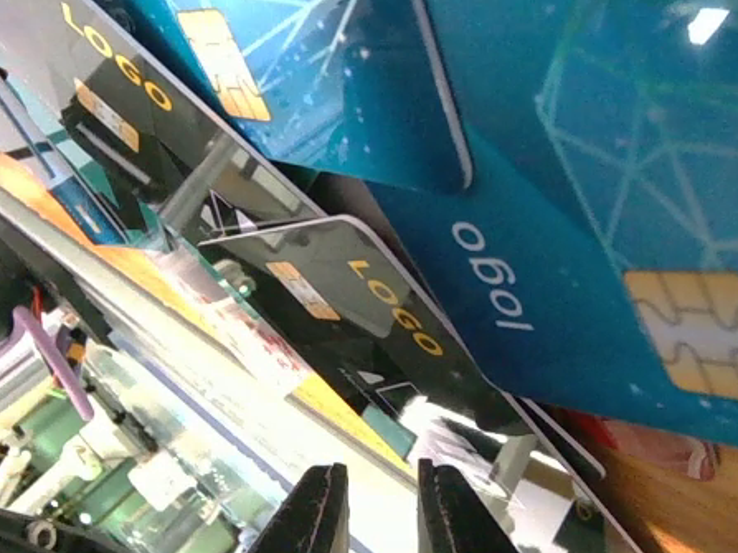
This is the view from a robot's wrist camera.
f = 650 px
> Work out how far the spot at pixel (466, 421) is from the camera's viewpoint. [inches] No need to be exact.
3
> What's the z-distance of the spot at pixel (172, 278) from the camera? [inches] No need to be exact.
7
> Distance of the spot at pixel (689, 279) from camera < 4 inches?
Yes
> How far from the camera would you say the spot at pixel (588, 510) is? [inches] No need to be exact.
3
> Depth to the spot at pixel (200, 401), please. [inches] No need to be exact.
12
